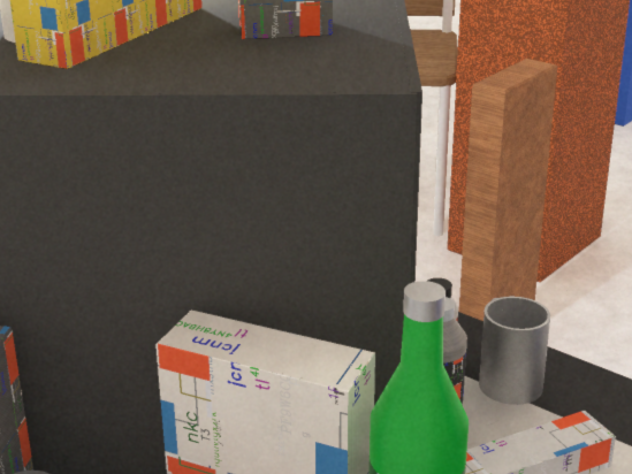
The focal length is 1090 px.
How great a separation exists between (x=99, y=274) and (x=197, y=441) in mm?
164

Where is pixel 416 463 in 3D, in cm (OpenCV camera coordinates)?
(7.5, 16.9, 81.7)

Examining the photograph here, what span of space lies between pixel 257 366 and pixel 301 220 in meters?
0.127

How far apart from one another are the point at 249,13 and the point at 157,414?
37.4 centimetres

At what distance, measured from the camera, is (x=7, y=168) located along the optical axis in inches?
34.64

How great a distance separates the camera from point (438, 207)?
115.88 inches

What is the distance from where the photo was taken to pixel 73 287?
3.052 ft

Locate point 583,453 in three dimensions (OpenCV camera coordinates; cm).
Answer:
(25.6, 20.8, 105.4)

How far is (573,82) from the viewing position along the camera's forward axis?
255.8 centimetres

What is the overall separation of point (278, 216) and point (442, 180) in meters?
2.048

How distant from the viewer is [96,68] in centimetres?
90.9

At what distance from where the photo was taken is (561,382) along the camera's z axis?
3.975 feet

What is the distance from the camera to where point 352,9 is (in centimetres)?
106.1

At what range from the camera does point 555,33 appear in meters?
2.466

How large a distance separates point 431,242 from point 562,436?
1.896 meters

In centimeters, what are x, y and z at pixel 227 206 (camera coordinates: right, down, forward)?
(-7.3, -2.5, 89.2)

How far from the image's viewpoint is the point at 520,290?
247.7 centimetres
